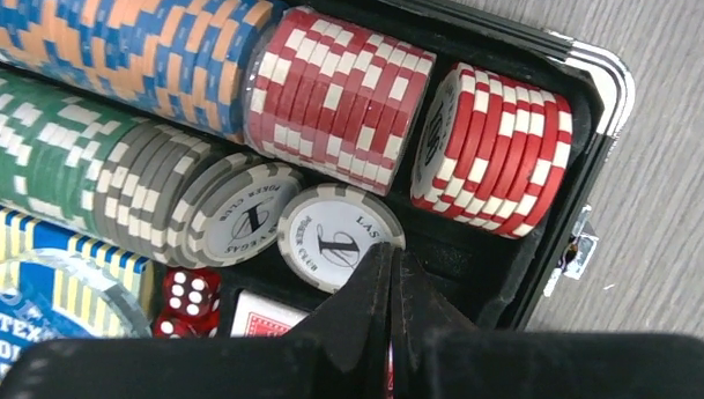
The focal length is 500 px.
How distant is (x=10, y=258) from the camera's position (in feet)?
0.577

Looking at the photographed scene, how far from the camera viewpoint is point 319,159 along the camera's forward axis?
4.93 inches

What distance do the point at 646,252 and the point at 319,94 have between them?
0.396ft

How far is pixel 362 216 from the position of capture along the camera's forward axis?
0.147 metres

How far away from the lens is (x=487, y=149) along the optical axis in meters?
0.112

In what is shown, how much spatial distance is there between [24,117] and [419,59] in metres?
0.109

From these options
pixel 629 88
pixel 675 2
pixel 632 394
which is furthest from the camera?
pixel 675 2

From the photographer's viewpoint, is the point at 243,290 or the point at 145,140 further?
the point at 243,290

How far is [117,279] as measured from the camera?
0.173 meters

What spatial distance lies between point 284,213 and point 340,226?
0.017 m

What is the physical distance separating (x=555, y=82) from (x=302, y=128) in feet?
0.209

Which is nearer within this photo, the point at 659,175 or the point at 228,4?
the point at 228,4

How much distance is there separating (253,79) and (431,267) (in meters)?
0.086

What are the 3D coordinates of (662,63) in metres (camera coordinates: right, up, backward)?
(0.091, 0.040, -0.138)

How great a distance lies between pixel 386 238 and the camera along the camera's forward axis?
15.0 cm

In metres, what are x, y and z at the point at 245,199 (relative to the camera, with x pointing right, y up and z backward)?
(-0.030, 0.000, -0.144)

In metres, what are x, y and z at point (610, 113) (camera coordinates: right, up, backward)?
(0.062, 0.021, -0.114)

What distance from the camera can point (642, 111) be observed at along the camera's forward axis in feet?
0.471

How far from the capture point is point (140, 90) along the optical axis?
12.9 cm

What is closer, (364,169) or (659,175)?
(364,169)

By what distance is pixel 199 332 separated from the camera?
0.178 meters

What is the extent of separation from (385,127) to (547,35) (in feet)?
0.142

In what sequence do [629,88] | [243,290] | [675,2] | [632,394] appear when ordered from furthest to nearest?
[243,290] → [675,2] → [629,88] → [632,394]
